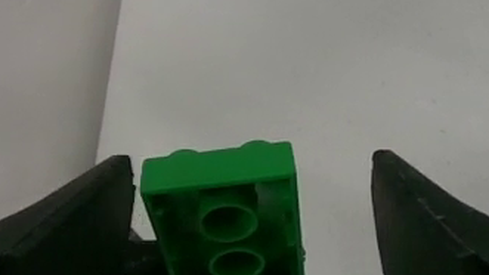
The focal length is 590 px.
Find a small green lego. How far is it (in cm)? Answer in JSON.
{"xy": [222, 209], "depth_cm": 12.7}
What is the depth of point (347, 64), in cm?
43.6
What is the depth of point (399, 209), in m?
0.12
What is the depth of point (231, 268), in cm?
13.6
